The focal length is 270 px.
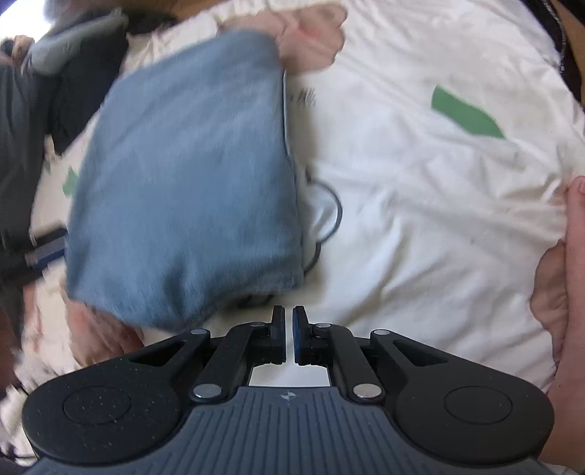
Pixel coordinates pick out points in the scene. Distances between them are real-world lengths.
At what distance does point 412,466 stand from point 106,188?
1.038 ft

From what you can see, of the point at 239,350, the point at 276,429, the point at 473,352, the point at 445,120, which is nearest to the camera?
the point at 276,429

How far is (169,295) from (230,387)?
0.158m

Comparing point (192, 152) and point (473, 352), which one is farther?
point (192, 152)

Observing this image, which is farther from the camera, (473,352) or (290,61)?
(290,61)

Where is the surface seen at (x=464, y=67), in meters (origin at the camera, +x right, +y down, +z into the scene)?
(0.187, -0.195, 0.203)

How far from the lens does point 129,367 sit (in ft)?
0.200

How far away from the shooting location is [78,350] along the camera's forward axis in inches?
10.87

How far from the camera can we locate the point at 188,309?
19.9cm

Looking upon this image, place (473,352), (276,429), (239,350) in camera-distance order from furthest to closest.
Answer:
(473,352) → (239,350) → (276,429)

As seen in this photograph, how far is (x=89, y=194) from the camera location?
24.3 cm

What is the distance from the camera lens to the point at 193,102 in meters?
0.224

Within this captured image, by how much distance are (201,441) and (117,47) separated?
23.48 inches

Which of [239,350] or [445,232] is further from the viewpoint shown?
[445,232]

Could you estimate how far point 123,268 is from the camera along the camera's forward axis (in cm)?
21.3

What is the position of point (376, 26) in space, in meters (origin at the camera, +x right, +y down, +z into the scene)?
(0.105, -0.274, 0.245)

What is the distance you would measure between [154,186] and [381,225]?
7.88 inches

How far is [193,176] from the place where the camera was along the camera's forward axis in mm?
212

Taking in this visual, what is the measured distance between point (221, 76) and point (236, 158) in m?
0.096

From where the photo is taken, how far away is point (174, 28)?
0.357 metres

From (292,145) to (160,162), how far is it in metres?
0.125

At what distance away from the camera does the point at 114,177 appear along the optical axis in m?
0.239

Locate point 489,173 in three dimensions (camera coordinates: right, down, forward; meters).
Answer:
(0.178, -0.066, 0.194)
